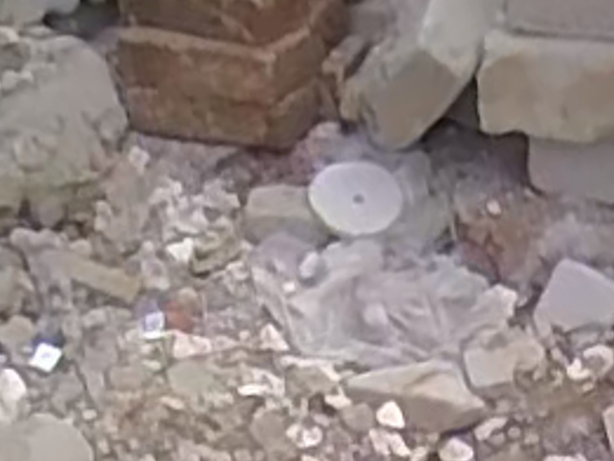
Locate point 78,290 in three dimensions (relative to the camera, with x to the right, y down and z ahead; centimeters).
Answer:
(-22.7, 6.0, 140.7)

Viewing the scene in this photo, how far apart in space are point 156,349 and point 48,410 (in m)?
0.145

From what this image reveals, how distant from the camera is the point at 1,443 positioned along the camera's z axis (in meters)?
1.200

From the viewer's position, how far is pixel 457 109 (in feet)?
5.023

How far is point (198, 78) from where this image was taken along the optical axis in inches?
64.43

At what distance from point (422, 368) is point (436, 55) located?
1.053ft

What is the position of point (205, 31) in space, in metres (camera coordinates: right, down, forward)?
(-0.116, -0.229, 1.612)

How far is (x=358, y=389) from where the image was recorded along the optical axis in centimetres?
133.8

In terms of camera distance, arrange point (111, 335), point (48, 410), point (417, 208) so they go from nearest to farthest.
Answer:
point (48, 410), point (111, 335), point (417, 208)

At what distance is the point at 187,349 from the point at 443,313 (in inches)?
10.26

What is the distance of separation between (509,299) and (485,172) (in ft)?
0.598

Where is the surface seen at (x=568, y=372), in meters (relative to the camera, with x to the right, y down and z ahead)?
(0.252, 0.137, 1.347)

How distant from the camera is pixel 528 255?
4.782 ft

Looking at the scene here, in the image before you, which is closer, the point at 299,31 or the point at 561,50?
the point at 561,50

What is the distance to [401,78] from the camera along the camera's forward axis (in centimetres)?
146.0

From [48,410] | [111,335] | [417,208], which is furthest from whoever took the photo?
[417,208]

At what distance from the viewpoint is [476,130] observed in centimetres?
158.4

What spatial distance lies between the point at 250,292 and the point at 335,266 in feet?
0.308

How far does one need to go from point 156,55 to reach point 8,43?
19.9 centimetres

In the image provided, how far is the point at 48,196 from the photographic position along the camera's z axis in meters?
1.521

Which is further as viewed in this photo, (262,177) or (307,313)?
(262,177)

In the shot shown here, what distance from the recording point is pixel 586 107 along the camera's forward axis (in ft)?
4.470

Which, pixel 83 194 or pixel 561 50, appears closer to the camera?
pixel 561 50
